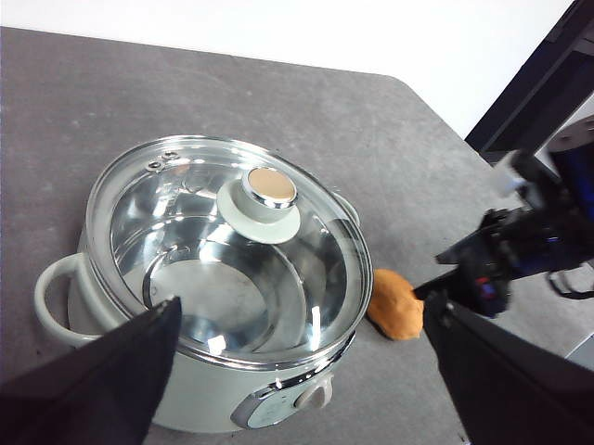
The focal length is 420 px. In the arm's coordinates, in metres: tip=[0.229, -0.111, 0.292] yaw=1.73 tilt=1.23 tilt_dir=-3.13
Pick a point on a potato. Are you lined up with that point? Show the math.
Potato: pixel (398, 304)
Where the gripper would land if lowered straight down: below the picture
Offset right in the picture ≈ 0.211 m
Offset up in the picture ≈ 0.221 m
Picture right, in the arm's axes = (cos(yaw), sin(yaw)) = (cos(1.73), sin(1.73)) = (-0.159, 0.987)
Picture up, in the arm's axes = (-sin(yaw), cos(yaw)) = (-0.987, -0.159)
Move = offset right × picture right + offset up × picture up = 0.211 × (-0.159, 0.987) + 0.221 × (-0.987, -0.159) = (-0.252, 0.173) m
Goal = tip + move = (0.229, -0.111) + (-0.252, 0.173) = (-0.023, 0.062) m
Length of the move = √((-0.252)² + 0.173²) = 0.306 m
Lined up (within 0.02 m)? 0.306 ≥ 0.02, so no
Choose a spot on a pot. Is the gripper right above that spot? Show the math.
Pot: pixel (209, 394)
Where the gripper would land if lowered straight down: below the picture
Offset right in the picture ≈ 0.007 m
Offset up in the picture ≈ 0.061 m
Picture right, in the arm's axes = (cos(yaw), sin(yaw)) = (cos(1.73), sin(1.73)) = (-0.159, 0.987)
Picture up, in the arm's axes = (-sin(yaw), cos(yaw)) = (-0.987, -0.159)
Move = offset right × picture right + offset up × picture up = 0.007 × (-0.159, 0.987) + 0.061 × (-0.987, -0.159) = (-0.061, -0.003) m
Goal = tip + move = (0.229, -0.111) + (-0.061, -0.003) = (0.168, -0.114) m
Length of the move = √((-0.061)² + (-0.003)²) = 0.061 m
Lined up (within 0.02 m)? 0.061 ≥ 0.02, so no
